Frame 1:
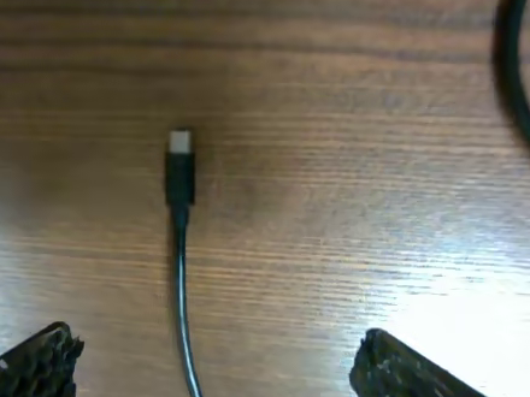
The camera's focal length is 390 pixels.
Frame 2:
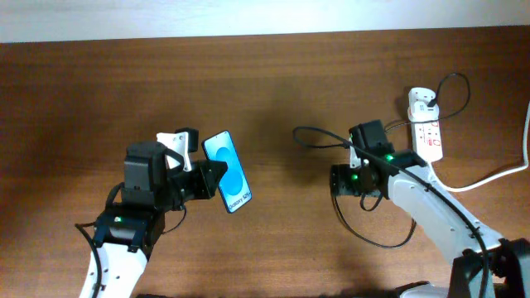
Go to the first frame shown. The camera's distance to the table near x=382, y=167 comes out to 137 mm.
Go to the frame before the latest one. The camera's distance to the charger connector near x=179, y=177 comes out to 136 mm.
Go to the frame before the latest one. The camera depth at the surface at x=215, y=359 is 156 mm.
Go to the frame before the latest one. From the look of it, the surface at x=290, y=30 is 128 mm from the camera.
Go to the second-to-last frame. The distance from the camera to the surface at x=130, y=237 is 146 mm.
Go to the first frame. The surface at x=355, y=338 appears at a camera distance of 152 mm.
